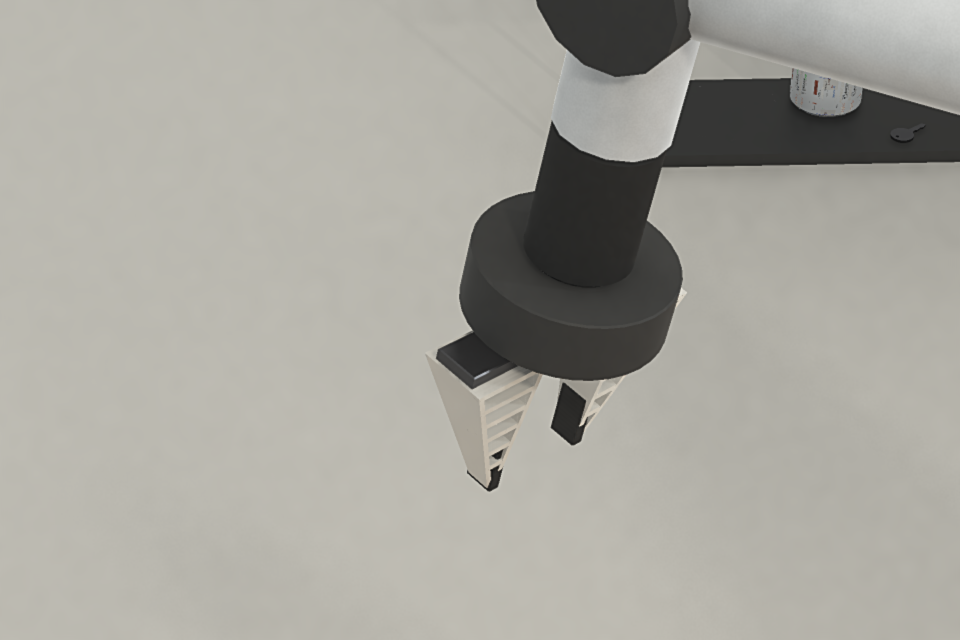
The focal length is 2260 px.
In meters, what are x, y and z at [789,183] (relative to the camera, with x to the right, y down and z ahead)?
(0.361, -0.159, 2.642)

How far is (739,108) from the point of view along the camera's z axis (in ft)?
8.99

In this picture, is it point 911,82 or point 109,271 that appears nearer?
point 911,82

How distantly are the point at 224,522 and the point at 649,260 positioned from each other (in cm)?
136.7

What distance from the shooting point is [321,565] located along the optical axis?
7.003ft

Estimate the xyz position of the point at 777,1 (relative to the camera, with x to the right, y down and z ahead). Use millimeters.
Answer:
(95, -102, 725)

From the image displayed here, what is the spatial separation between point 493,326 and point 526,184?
1801 mm

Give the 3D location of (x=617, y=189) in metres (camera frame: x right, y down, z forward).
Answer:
(0.050, -0.047, 0.817)

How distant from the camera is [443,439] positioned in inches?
89.73

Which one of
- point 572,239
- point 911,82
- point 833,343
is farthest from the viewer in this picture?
point 833,343

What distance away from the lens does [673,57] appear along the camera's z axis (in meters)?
0.78

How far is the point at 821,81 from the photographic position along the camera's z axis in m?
2.69

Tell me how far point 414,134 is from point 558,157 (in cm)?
191.8

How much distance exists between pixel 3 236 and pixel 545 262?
1.81 meters

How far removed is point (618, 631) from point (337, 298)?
580 mm

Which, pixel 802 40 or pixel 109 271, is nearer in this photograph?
pixel 802 40

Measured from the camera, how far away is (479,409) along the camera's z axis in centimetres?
85.0

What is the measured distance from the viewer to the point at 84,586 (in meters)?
2.11

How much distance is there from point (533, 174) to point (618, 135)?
1.86 m

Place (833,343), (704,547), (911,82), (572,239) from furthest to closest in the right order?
1. (833,343)
2. (704,547)
3. (572,239)
4. (911,82)

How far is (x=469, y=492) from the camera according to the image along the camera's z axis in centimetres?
221.6

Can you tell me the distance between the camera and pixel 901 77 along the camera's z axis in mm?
706

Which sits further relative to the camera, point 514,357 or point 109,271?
point 109,271
